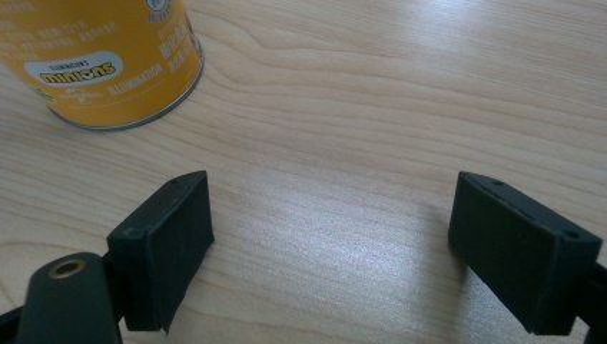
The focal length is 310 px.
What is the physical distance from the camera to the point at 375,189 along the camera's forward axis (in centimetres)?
11.0

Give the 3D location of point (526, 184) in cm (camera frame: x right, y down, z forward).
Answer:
(8.0, 0.4, 11.0)

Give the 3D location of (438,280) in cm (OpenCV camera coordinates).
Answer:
(4.1, 3.3, 9.5)

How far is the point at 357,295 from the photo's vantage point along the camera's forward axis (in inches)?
3.65

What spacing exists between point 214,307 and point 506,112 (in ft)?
0.429

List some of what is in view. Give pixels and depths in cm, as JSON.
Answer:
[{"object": "yellow can", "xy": [100, 60], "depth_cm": 9.9}]

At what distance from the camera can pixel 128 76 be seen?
0.107 metres

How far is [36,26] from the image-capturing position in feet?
0.278

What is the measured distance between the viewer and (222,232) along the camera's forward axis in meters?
0.103

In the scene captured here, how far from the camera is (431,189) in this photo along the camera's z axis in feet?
0.359

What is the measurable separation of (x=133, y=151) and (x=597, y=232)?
0.164 meters

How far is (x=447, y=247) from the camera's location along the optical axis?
0.100 meters

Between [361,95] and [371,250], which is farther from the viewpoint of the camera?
[361,95]

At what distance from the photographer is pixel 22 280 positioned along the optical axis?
96 millimetres

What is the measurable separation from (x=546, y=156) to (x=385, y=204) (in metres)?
0.065

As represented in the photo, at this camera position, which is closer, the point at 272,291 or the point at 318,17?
the point at 272,291

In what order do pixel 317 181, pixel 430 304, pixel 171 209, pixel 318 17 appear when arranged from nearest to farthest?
1. pixel 171 209
2. pixel 430 304
3. pixel 317 181
4. pixel 318 17

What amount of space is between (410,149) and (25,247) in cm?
13.6
